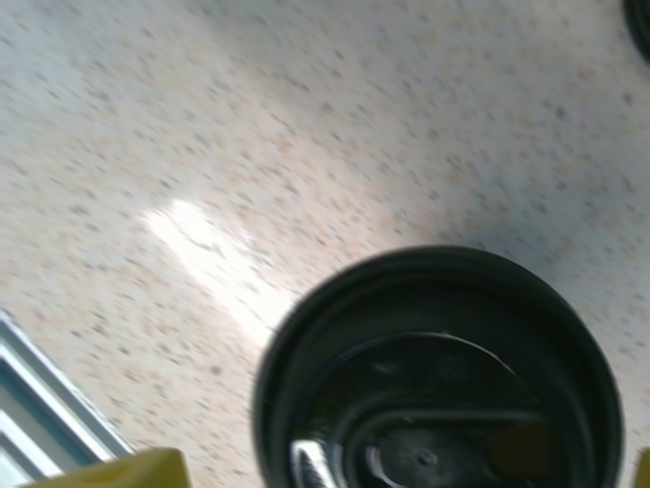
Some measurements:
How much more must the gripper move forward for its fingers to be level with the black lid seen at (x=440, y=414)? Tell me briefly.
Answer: 2.0 centimetres in the pointing direction.
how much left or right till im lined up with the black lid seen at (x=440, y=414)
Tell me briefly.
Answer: 0.7 centimetres to the right.
